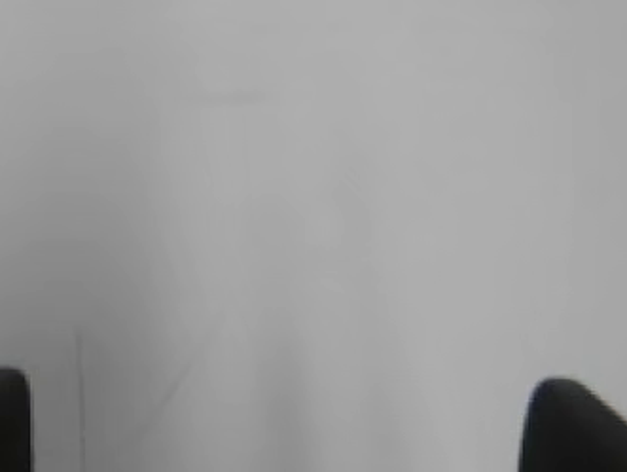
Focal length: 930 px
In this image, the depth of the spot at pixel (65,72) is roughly 35.1 centimetres.
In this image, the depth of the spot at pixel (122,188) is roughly 33.5 centimetres.
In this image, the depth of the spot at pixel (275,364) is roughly 31.3 centimetres.
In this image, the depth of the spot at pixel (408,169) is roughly 33.9 centimetres.
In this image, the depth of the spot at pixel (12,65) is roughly 35.2 centimetres.
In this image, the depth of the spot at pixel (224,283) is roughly 32.3 centimetres.
